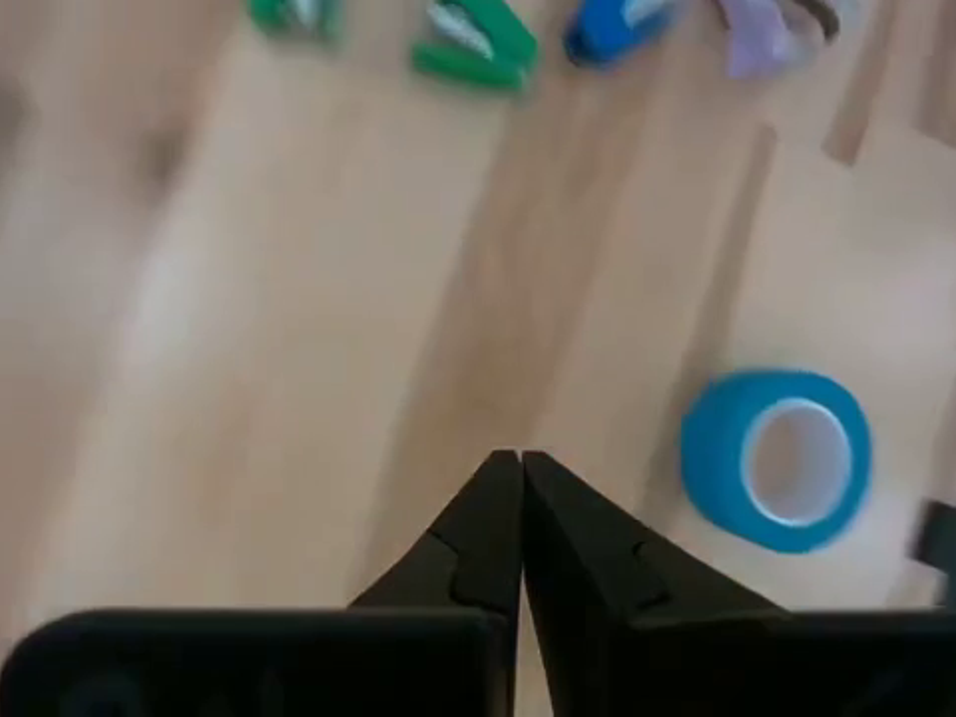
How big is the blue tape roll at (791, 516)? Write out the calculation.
True span ≈ 6.3 cm
Edge pixels: (682, 462), (869, 462)
Apparent span = 869 - 682 = 187 px
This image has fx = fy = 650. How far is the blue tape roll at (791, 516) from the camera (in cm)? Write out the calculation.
Distance = focal length × true span / apparent span = 650 × 6.3 / 187 = 21.9 cm
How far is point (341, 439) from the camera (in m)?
0.206
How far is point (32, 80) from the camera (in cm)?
18.4
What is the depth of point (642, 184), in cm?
22.7
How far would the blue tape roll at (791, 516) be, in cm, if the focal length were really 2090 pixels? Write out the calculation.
Distance = focal length × true span / apparent span = 2090 × 6.3 / 187 = 70.4 cm
